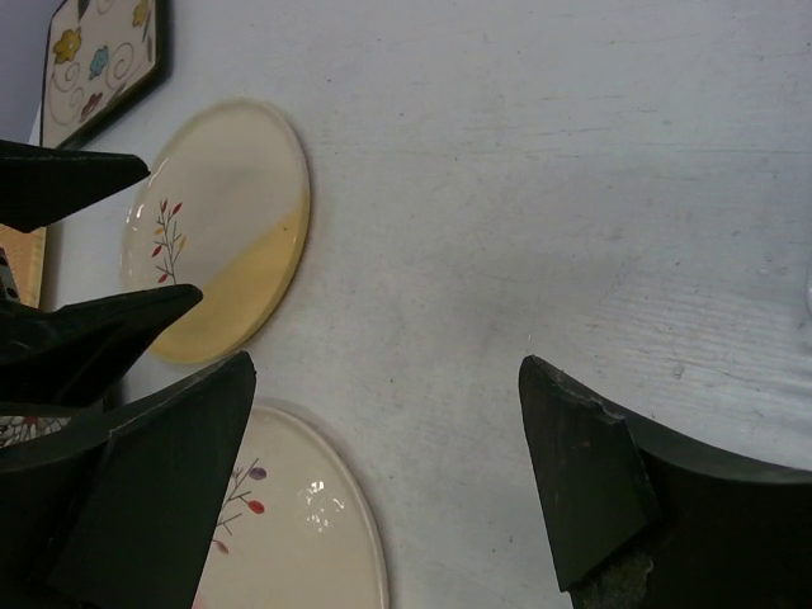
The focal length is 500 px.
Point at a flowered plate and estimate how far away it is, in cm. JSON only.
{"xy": [221, 212], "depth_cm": 38.8}
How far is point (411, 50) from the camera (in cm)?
31.8
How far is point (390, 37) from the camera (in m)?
0.33
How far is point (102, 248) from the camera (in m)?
0.47
